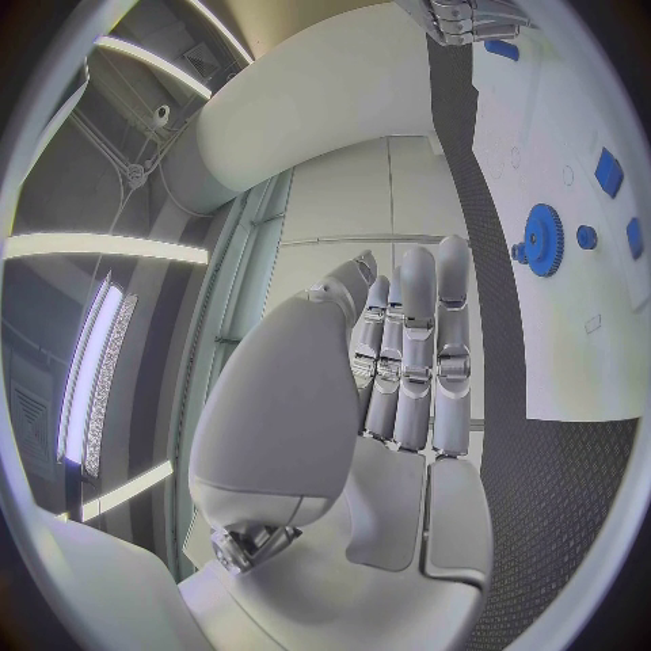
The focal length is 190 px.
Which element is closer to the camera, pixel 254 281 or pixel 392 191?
pixel 392 191

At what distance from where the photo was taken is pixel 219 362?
182.6 cm

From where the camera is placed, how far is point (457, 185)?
0.340 metres

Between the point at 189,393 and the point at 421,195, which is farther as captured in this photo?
the point at 189,393

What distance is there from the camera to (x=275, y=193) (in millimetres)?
2028

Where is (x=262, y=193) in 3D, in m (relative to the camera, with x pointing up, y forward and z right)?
(1.404, 2.115, -0.874)

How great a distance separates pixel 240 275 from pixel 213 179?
0.922 metres

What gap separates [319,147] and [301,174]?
2.234ft

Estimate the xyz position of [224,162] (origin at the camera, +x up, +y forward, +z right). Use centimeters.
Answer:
(107.5, 114.7, -85.2)

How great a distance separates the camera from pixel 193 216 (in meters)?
1.552

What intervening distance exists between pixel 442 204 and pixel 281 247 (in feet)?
4.417

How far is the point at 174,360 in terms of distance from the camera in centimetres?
140.9

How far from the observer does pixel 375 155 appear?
1.337 meters

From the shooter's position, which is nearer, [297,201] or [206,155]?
[206,155]

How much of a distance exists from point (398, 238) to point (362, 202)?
39.7 cm

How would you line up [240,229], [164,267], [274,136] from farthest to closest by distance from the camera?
[240,229] → [164,267] → [274,136]

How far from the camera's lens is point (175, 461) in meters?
1.256

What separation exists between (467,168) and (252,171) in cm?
154.9

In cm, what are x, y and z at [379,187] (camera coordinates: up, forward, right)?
(89.5, 130.8, 40.6)

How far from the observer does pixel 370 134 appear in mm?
948

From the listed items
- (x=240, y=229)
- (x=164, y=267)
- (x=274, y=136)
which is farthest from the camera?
(x=240, y=229)

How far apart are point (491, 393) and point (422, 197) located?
4.305 ft

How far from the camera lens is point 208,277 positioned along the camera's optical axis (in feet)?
5.163
